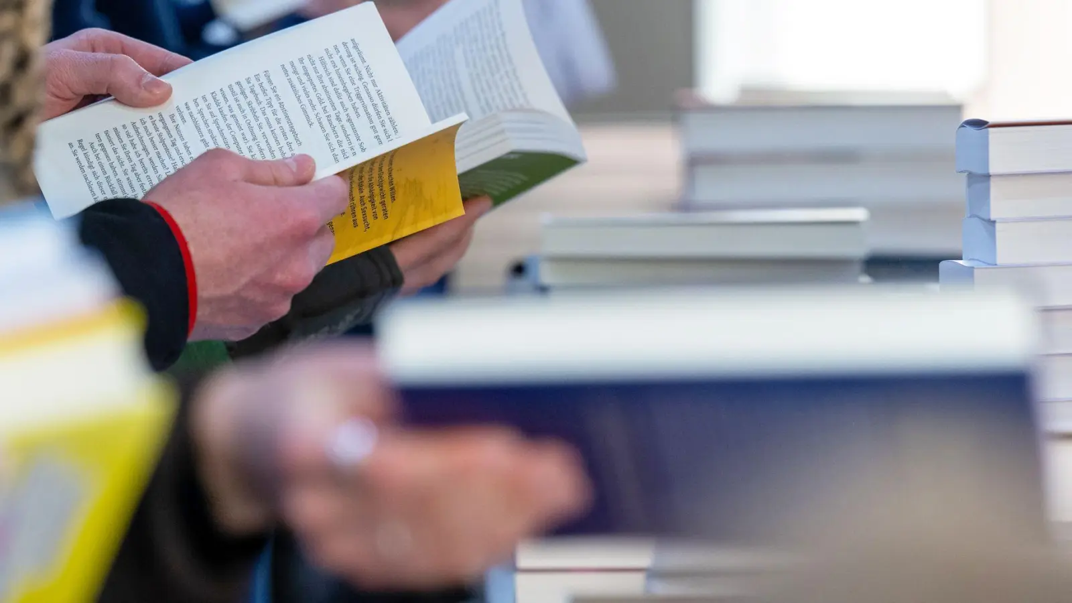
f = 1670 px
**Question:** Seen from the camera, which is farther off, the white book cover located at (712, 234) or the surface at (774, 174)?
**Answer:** The surface at (774, 174).

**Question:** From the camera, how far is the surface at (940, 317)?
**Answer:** 16.9 in.

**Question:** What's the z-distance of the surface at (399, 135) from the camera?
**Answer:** 36.6 in.

